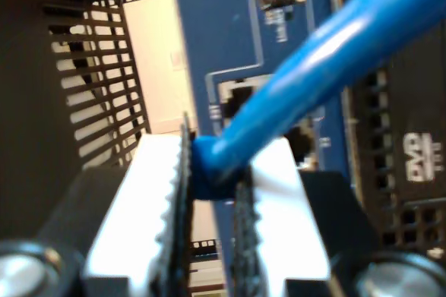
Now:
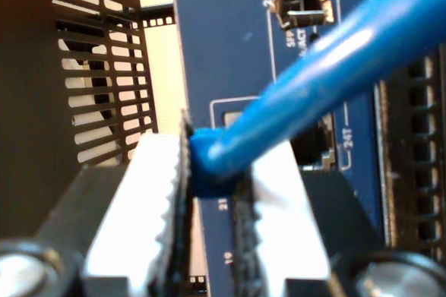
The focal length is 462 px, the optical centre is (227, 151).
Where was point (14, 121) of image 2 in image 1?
[15, 105]
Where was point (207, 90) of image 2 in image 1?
[203, 63]
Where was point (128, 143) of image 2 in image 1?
[119, 119]
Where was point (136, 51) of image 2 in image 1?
[117, 29]
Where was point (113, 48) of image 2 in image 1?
[97, 28]
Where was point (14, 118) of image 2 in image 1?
[15, 101]
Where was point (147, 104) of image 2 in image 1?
[132, 80]
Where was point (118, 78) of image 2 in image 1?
[104, 58]
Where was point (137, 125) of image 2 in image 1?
[126, 102]
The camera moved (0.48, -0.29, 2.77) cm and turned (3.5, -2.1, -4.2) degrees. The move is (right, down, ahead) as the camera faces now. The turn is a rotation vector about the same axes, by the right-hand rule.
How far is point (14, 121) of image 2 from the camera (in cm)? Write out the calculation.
In image 1: (15, 105)
Lens distortion: small
Without the rotation = (15, 105) rotated by (-3.5, 2.1, 4.2) degrees = (39, 119)
Shift in x = 39 - 14 = 25 px
Pixels from centre = 39 - 227 = -188 px
Depth = (focal length × move right - pixels from centre × move ahead) / shift = (462 × 0.48 - (-188) × 2.77) / 25 = (221.76 - (-520.76)) / 25 = 742.52 / 25 = 29.7 cm
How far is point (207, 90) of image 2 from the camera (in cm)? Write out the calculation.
In image 1: (203, 63)
Lens distortion: small
Without the rotation = (203, 63) rotated by (-3.5, 2.1, 4.2) degrees = (226, 91)
Shift in x = 226 - 207 = 19 px
Pixels from centre = 226 - 227 = -1 px
Depth = (focal length × move right - pixels from centre × move ahead) / shift = (462 × 0.48 - (-1) × 2.77) / 19 = (221.76 - (-2.77)) / 19 = 224.53 / 19 = 11.8 cm
